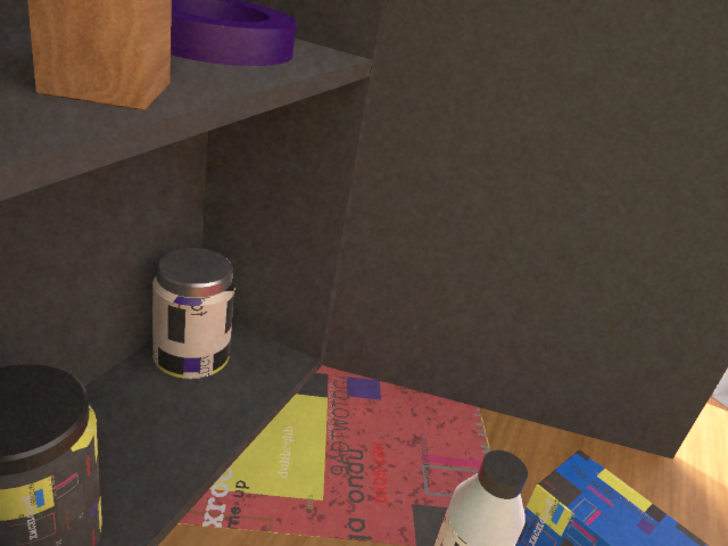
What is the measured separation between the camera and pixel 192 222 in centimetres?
63.1

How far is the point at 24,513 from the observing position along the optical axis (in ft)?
1.178

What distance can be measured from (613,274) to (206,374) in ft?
1.277

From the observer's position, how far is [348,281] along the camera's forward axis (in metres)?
0.612

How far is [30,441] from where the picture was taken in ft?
1.150

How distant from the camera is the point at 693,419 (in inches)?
24.04

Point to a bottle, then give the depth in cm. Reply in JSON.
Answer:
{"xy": [487, 505], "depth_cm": 40.7}

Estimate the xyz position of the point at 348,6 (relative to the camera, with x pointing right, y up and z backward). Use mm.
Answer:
(-12, 211, -493)

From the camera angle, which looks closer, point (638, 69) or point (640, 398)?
point (638, 69)

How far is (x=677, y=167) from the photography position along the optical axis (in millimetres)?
502

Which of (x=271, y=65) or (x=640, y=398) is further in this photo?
(x=640, y=398)

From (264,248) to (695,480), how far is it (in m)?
0.491

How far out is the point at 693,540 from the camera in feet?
1.477

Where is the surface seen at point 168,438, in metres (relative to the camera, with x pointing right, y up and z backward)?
(-0.167, -0.142, -0.533)

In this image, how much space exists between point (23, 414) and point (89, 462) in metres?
0.050

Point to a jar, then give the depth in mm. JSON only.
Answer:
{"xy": [36, 455], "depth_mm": 348}

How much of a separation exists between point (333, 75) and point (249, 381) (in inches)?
12.25

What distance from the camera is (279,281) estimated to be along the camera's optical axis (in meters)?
0.638

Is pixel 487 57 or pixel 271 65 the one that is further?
pixel 487 57
